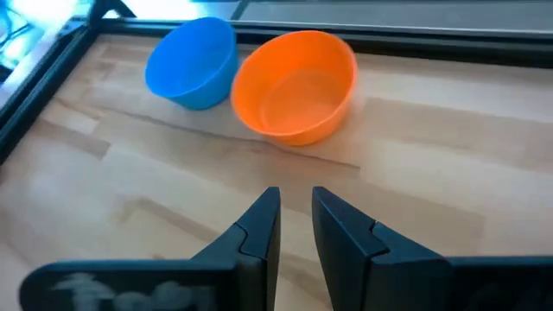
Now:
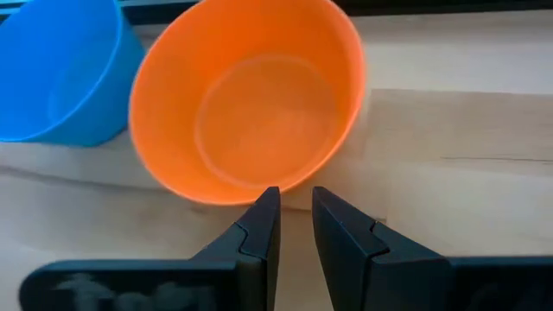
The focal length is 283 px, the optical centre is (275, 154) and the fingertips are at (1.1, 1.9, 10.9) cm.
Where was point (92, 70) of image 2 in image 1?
[207, 66]
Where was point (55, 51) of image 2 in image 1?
[191, 51]
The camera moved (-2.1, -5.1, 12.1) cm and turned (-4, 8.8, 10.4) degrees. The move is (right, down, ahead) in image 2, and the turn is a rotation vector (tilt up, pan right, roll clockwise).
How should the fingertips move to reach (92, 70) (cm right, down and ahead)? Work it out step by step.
Same point in image 1: (207, 66)
Lens distortion: small
Without the rotation = (207, 66) rotated by (4, -8.8, -10.4) degrees = (139, 57)
Parallax in x = 139 - 92 = 47 px
Pixels from centre = 139 - 275 = -136 px
Depth = (focal length * move right - pixels from centre * move ahead) / parallax = (283 * (-2.1) - (-136) * 12.1) / 47 = (-594.3 - (-1645.6)) / 47 = 1051.3 / 47 = 22.4 cm
Right of the camera: about -14.8 cm
Down from the camera: about -6.7 cm
From the fingertips = (right, down, depth) - fingertips = (-14.8, -6.7, 22.4) - (1.1, 1.9, 10.9) = (-15.9, -8.6, 11.5) cm
Would closing now pinch that exact spot? no
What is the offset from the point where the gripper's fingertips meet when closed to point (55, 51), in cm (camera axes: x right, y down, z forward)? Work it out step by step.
Same point in image 1: (191, 51)
Lens distortion: small
Without the rotation = (191, 51) rotated by (4, -8.8, -10.4) degrees = (117, 43)
Parallax in x = 117 - 55 = 62 px
Pixels from centre = 117 - 275 = -158 px
Depth = (focal length * move right - pixels from centre * move ahead) / parallax = (283 * (-2.1) - (-158) * 12.1) / 62 = (-594.3 - (-1911.8)) / 62 = 1317.5 / 62 = 21.2 cm
Right of the camera: about -16.7 cm
Down from the camera: about -7.9 cm
From the fingertips = (right, down, depth) - fingertips = (-16.7, -7.9, 21.2) - (1.1, 1.9, 10.9) = (-17.8, -9.8, 10.3) cm
Would closing now pinch that exact spot? no
